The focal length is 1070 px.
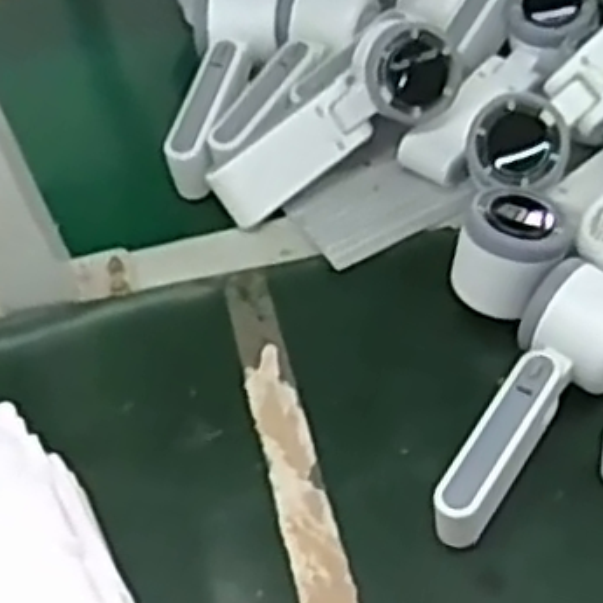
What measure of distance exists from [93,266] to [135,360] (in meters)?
0.079

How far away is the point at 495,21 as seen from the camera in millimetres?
713

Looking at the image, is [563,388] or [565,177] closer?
[563,388]

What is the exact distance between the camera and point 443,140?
66.3 centimetres

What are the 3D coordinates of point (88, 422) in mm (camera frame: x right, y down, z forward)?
(-114, 66, 589)

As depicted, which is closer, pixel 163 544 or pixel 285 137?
pixel 163 544

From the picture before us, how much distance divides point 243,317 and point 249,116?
137 millimetres

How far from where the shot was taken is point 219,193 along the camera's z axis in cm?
66.5

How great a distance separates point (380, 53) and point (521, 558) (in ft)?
1.024

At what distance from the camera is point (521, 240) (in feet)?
1.872

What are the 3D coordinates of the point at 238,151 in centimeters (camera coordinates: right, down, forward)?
(-3.6, -8.8, 66.6)

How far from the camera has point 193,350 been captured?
24.12 inches

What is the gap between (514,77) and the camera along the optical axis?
698mm

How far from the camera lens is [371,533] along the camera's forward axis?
532 millimetres

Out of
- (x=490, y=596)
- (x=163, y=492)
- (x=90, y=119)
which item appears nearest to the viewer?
(x=490, y=596)

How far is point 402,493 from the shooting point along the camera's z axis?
0.545 metres

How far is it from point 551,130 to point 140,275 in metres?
0.253

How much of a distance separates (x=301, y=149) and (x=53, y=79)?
2.162ft

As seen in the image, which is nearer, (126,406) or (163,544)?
(163,544)

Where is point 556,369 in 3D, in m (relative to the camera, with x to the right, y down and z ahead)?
(0.128, 0.034, 0.528)

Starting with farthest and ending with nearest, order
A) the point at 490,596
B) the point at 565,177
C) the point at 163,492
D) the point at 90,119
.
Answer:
the point at 90,119
the point at 565,177
the point at 163,492
the point at 490,596

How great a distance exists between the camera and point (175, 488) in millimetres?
561

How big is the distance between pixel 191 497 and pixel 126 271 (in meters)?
0.162
